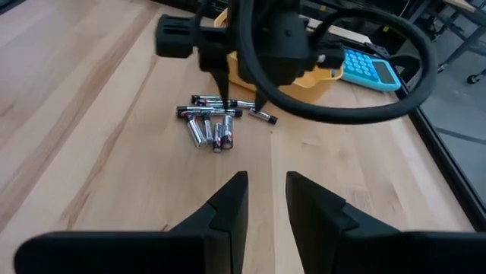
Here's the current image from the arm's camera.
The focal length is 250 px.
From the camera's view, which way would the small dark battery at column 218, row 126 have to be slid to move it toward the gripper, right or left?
right
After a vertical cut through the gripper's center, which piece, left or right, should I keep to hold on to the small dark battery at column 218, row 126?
left
